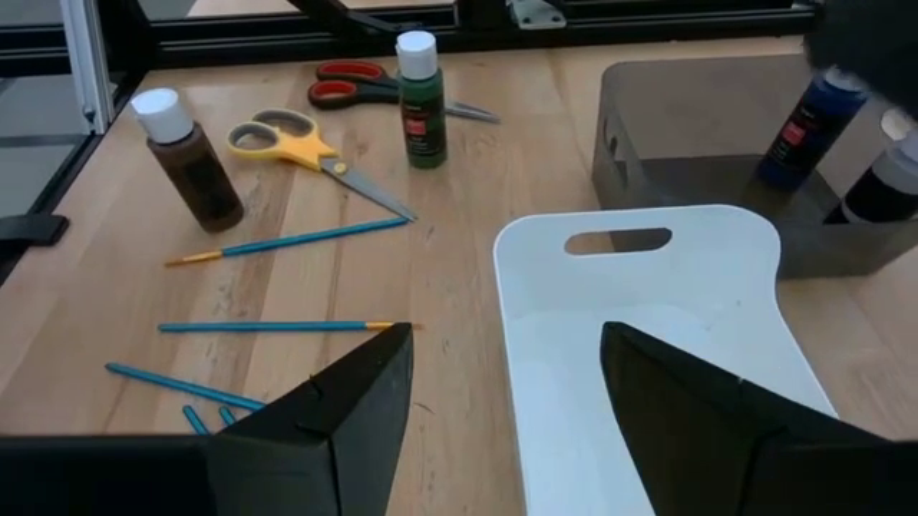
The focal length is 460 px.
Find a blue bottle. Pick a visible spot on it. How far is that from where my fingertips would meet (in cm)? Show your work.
Where the fingertips would meet: pixel (506, 337), depth: about 10.9 cm
Blue bottle: pixel (808, 128), depth: about 31.6 cm
Ahead = object depth - fingertip depth = 31.6 - 10.9 = 20.7 cm
Right of the fingertips: about 23.0 cm
Down from the fingertips: about -10.9 cm
Total distance = sqrt(ahead^2 + right^2 + down^2) = sqrt(20.7^2 + 23.0^2 + (-10.9)^2) = 32.8 cm
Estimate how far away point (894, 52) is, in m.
0.175
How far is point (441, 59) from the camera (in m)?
0.479
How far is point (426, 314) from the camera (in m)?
0.292
